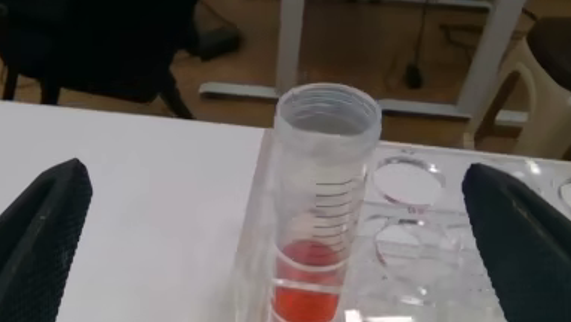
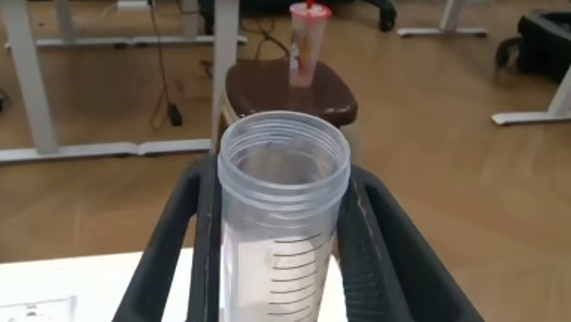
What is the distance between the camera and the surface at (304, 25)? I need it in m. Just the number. 1.094
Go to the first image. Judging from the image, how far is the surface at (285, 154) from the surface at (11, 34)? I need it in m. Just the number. 0.972
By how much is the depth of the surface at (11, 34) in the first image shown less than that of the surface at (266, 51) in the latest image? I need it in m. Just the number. 1.598
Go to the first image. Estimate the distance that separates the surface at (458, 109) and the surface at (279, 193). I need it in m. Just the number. 1.585
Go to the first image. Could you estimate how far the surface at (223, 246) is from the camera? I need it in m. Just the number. 0.255
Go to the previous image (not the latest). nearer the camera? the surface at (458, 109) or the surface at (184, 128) surface at (184, 128)
